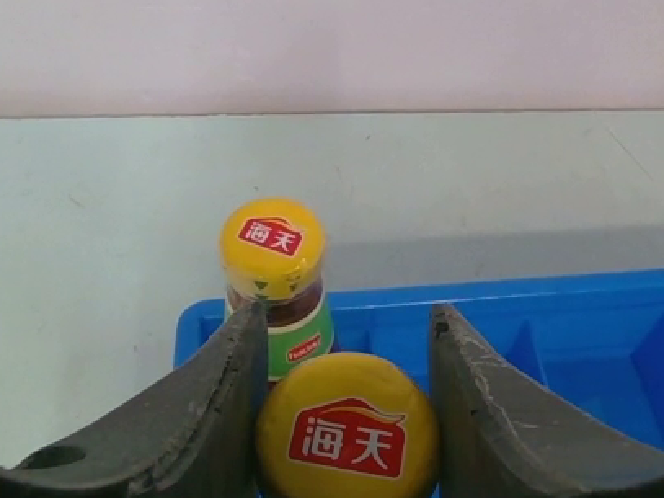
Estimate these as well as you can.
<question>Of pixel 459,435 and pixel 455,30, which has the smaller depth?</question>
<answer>pixel 459,435</answer>
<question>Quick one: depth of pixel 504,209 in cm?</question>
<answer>48.0</answer>
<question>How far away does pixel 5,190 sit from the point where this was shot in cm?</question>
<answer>47.2</answer>
